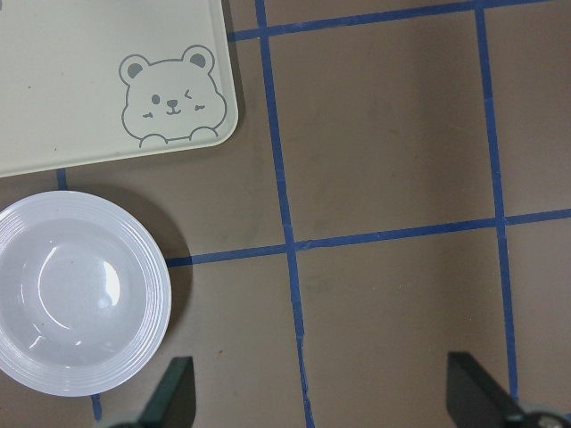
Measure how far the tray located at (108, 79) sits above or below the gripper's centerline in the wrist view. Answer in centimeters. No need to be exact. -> up: 17 centimetres
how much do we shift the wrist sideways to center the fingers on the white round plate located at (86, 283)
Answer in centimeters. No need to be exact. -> left: 24 centimetres
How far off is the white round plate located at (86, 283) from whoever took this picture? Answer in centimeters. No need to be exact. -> 47 centimetres
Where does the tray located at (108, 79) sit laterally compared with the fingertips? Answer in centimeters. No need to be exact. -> left: 21 centimetres
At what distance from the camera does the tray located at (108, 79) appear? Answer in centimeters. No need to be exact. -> 46 centimetres
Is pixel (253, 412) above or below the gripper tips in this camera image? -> below
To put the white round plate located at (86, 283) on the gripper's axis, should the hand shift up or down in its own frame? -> down
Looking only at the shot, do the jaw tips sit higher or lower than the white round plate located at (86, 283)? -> lower
